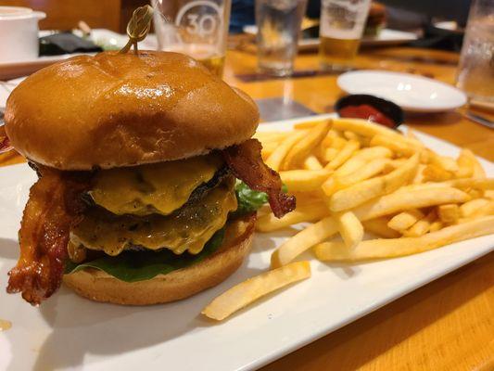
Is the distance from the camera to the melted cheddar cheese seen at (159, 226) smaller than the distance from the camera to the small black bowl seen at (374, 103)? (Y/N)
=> Y.
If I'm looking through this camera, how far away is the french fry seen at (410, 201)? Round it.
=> Around 43 centimeters.
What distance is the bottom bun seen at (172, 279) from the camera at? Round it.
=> Around 37 centimeters.
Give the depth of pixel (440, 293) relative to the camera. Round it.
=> Around 41 centimeters.
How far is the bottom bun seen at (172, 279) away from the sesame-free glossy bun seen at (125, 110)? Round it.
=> Around 10 centimeters.
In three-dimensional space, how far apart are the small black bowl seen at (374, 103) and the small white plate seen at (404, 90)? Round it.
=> Around 13 centimeters.
